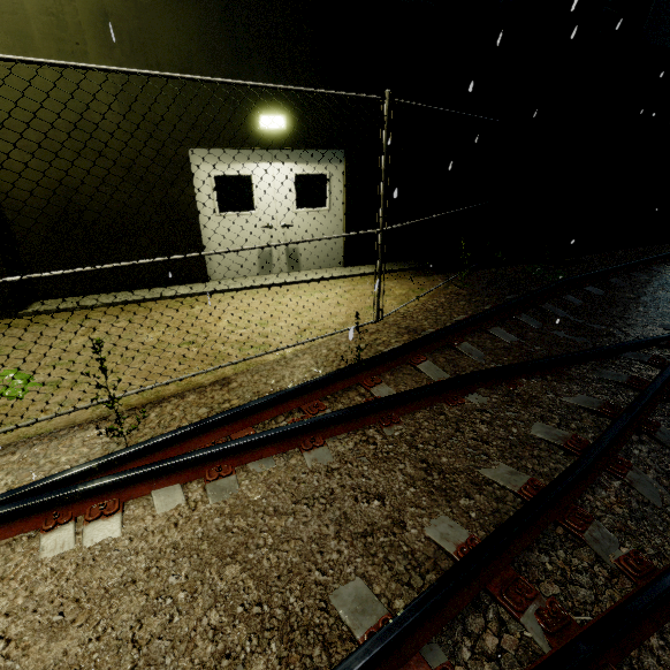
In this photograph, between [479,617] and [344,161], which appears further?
[344,161]

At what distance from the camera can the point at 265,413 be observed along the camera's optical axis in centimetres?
351

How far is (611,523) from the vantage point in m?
2.50

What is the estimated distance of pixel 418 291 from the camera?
733 cm

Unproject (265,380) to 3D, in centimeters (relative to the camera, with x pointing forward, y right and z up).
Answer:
(425, -79, -51)

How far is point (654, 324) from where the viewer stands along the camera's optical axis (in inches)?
208

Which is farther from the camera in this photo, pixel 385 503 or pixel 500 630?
pixel 385 503

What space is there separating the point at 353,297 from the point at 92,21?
5.80 meters

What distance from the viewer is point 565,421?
3.44 meters

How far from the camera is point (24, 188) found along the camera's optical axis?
598cm

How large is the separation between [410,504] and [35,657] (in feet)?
7.34

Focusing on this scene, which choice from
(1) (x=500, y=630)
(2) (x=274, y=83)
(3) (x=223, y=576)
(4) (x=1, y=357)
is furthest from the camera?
(2) (x=274, y=83)

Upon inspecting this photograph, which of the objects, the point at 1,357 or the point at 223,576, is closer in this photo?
the point at 223,576

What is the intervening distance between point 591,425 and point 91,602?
4019 millimetres

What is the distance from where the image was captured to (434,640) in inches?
77.3

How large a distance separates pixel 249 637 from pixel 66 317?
20.2 feet

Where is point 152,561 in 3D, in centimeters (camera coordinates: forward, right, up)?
(240, -115, -142)

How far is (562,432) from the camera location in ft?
10.7

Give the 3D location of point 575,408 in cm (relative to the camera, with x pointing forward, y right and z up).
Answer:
(362, 239, -72)

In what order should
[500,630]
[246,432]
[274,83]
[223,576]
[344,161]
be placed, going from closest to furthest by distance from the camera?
[500,630] → [223,576] → [246,432] → [274,83] → [344,161]

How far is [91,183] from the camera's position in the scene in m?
6.25

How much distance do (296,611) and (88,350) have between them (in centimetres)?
468

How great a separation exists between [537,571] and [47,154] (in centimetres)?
808
